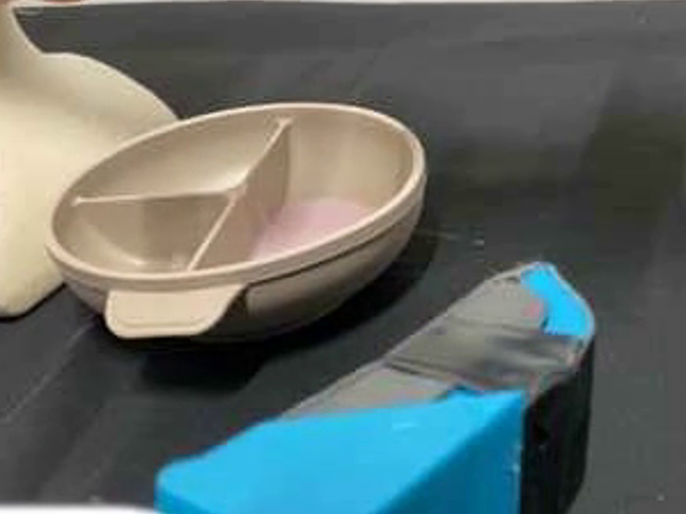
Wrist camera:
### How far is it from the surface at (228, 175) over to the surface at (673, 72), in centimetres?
28.2 cm

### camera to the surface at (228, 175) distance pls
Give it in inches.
21.1 in

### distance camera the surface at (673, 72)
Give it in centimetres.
60.2 cm

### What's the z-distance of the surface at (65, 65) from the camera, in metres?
0.588 m

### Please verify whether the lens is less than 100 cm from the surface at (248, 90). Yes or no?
yes

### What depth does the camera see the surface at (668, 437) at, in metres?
0.348 m

